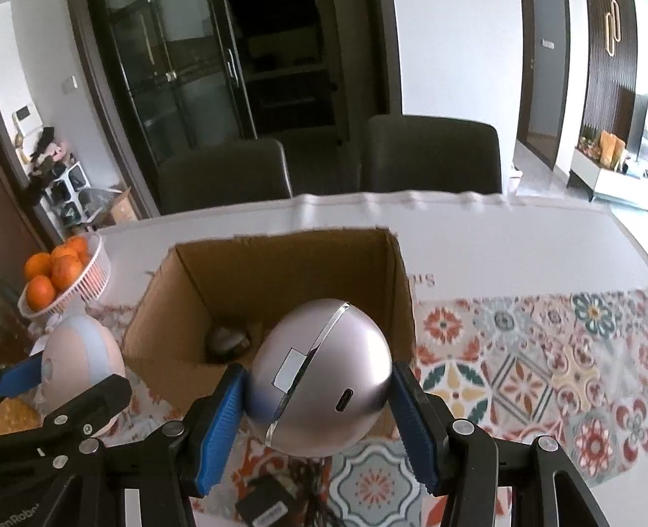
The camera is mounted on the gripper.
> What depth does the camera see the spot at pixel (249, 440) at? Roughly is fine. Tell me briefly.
Relative to the camera, the spot at pixel (249, 440) sits at a depth of 28 cm.
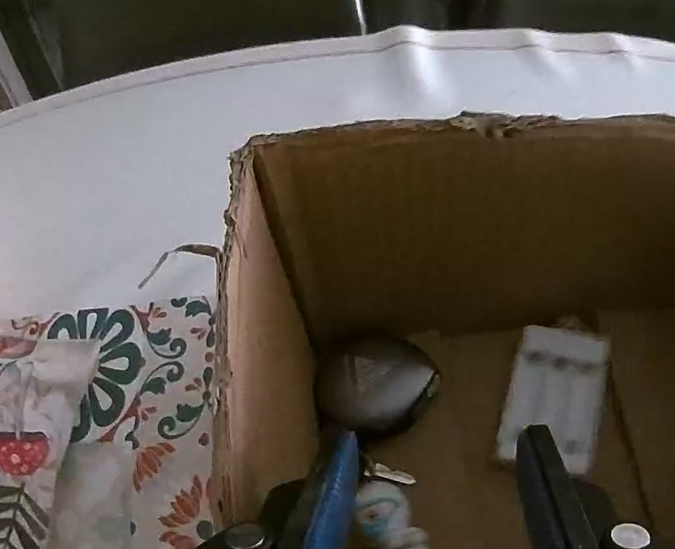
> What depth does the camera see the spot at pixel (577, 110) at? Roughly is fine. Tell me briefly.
Relative to the camera, the spot at pixel (577, 110) sits at a depth of 39 cm.
